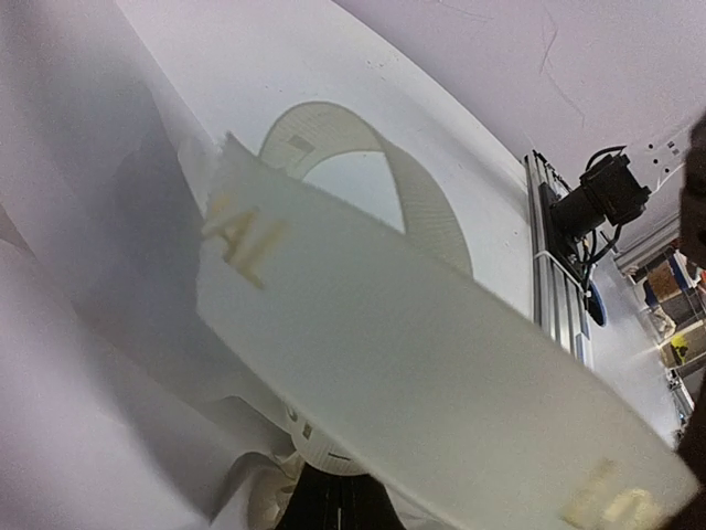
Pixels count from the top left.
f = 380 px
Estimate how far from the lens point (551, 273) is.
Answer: about 0.387 meters
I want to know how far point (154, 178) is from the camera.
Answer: about 0.183 meters
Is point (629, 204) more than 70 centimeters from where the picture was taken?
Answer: nope
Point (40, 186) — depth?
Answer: about 0.141 meters
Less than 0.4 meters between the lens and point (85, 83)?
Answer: yep
